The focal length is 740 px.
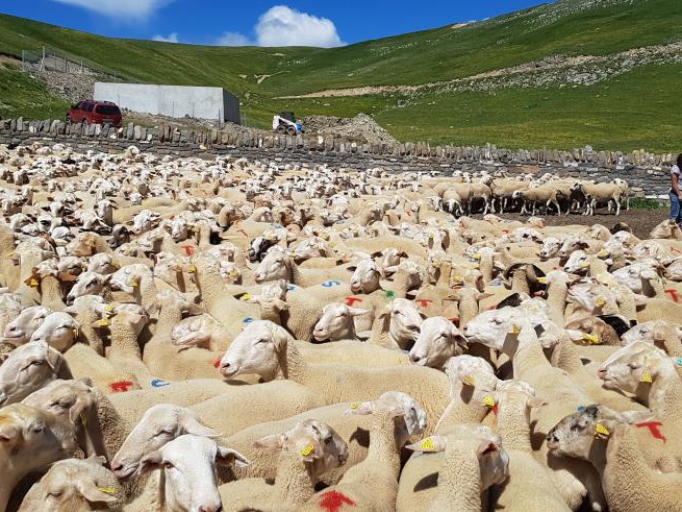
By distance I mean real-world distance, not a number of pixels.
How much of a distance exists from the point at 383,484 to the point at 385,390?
4.29 ft

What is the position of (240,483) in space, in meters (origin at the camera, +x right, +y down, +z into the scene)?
(-0.61, 1.38, 4.48)

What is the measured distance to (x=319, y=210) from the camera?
50.9 feet

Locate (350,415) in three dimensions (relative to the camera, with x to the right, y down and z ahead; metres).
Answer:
(0.07, 1.12, 5.18)

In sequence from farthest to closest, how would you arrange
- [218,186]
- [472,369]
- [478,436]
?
1. [218,186]
2. [472,369]
3. [478,436]

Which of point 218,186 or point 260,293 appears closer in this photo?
point 260,293

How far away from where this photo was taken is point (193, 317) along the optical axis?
7.11 m

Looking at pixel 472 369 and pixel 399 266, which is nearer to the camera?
pixel 472 369

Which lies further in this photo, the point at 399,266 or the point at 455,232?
the point at 455,232

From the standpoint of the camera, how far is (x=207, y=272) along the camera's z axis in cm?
835

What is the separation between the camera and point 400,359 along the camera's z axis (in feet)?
21.9

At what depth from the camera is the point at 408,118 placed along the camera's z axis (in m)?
67.2

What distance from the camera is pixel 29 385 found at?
16.8 ft

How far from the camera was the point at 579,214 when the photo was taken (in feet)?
75.6

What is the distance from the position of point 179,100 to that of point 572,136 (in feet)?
83.9

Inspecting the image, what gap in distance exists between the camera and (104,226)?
1285 cm

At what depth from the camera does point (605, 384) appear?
5791mm

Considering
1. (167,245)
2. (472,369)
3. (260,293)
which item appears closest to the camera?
(472,369)

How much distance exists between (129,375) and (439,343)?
8.44 ft

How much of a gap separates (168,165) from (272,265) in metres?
14.1

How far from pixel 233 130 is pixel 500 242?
24949 mm

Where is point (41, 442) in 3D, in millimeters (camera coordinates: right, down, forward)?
(-1636, 1017, 4047)

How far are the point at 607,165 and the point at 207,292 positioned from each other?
21695mm
